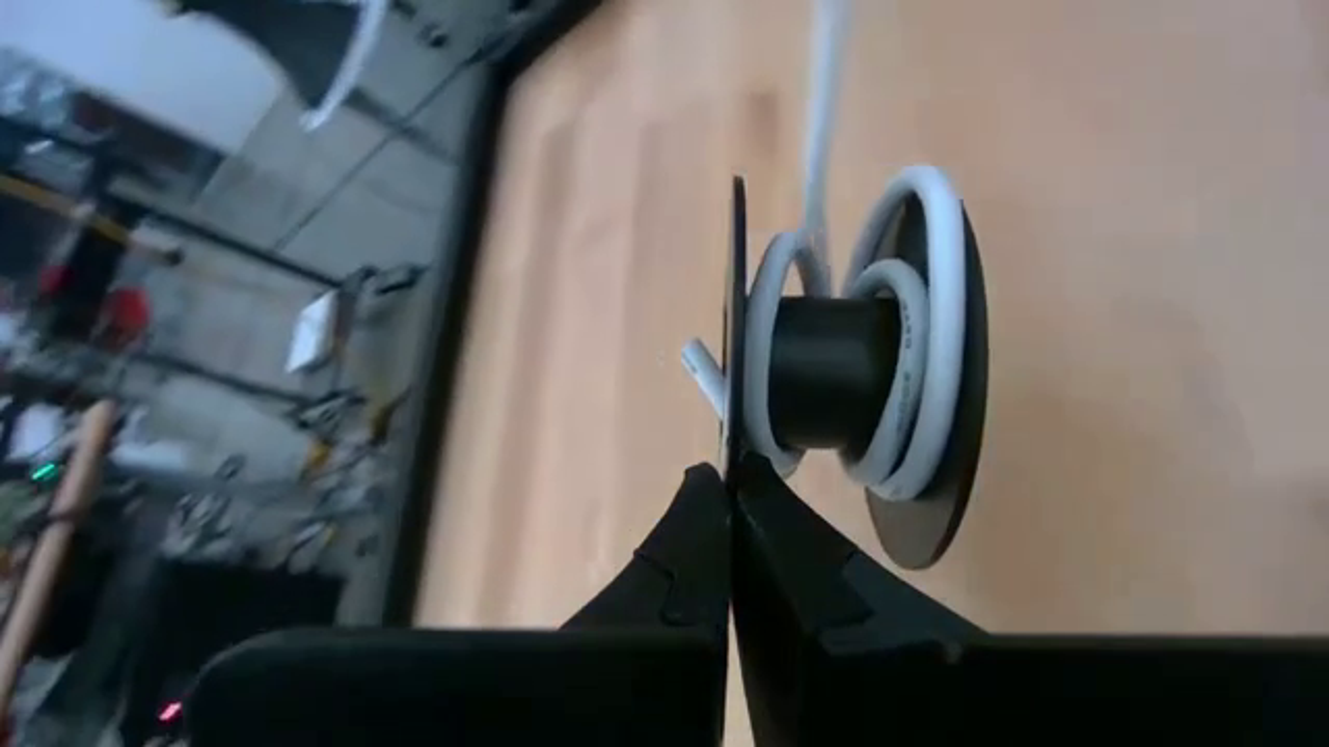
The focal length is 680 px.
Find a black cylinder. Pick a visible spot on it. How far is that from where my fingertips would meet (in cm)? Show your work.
Where the fingertips would meet: at (732, 497), depth ≈ 11.0 cm
Black cylinder: at (837, 333), depth ≈ 11.2 cm
Ahead = object depth − fingertip depth = 11.2 − 11.0 = 0.2 cm
Right of the fingertips ≈ 1.8 cm
Down from the fingertips ≈ -2.7 cm
Straight-line distance = √(ahead² + right² + down²) = √(0.2² + 1.8² + (-2.7)²) = 3.3 cm
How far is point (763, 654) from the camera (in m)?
0.079
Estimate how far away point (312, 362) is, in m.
2.490
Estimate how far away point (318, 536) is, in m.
2.318
